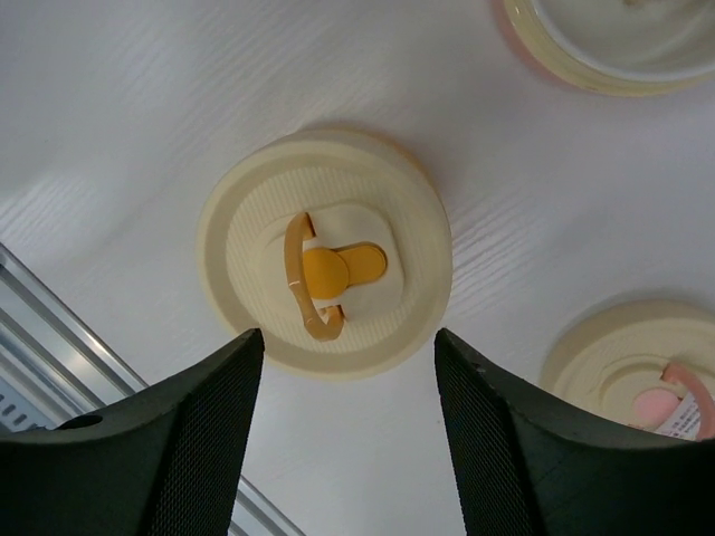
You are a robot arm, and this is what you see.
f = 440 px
- If the camera were pointing due south, would the pink handle be east or west of the cream ribbed round lid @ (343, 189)?
= west
- Trimming the image upward from its lower edge, which of the cream ribbed round lid or the pink handle is the last to be trimmed off?
= the cream ribbed round lid
- Suppose a bug flipped the camera feed horizontally. Would the cream ribbed round lid then show up to the right or left of the pink handle?
= right
